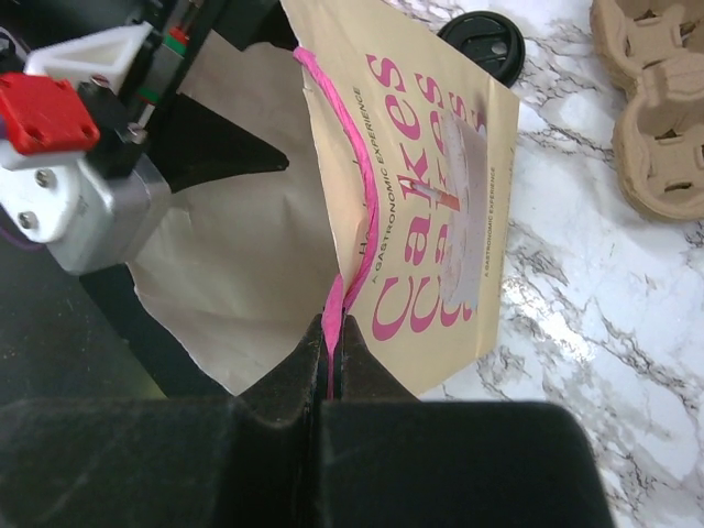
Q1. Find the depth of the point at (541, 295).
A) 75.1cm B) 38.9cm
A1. B

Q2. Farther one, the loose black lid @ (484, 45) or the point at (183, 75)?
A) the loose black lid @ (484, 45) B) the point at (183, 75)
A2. A

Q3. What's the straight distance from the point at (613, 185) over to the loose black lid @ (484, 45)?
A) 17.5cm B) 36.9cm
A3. A

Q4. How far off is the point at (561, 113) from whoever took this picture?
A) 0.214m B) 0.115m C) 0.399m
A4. C

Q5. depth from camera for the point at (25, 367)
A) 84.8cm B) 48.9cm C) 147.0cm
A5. B

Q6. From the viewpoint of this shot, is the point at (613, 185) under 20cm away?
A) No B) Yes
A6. A

